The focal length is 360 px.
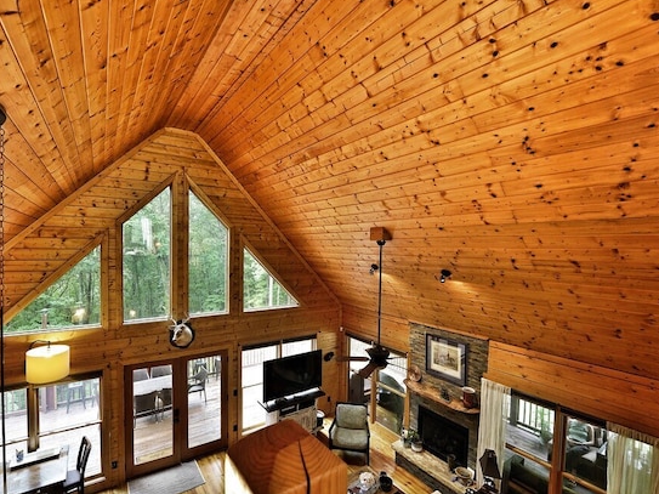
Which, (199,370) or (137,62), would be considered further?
(199,370)

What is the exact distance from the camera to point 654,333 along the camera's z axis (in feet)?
11.8

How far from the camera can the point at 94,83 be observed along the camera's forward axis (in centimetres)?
191

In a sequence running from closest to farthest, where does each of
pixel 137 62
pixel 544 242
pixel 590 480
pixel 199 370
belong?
pixel 137 62 → pixel 544 242 → pixel 590 480 → pixel 199 370

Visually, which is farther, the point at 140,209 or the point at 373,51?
the point at 140,209

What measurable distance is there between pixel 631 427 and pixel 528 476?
5.45 feet

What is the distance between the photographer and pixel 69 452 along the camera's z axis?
485cm

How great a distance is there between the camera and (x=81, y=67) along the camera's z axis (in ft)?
5.41

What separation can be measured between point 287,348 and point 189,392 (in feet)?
6.33

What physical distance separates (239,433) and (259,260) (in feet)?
10.1

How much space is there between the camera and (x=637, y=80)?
1.94 metres

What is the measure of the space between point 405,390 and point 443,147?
16.5ft

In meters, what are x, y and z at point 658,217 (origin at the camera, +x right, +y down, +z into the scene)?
(2.26, -0.20, 2.65)

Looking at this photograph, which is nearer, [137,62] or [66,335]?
[137,62]

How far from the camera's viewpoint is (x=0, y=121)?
4.86ft

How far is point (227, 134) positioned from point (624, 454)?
19.0ft

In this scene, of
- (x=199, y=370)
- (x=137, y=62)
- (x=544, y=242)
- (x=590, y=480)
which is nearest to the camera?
(x=137, y=62)

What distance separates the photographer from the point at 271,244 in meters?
6.48

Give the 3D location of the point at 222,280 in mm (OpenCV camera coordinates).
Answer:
(-1835, 580, 6114)

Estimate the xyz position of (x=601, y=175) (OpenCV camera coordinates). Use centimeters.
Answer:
(179, -47, 253)

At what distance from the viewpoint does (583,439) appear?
5.23 metres

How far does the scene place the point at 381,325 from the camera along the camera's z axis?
6.90 m

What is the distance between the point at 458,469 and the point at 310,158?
4835 mm
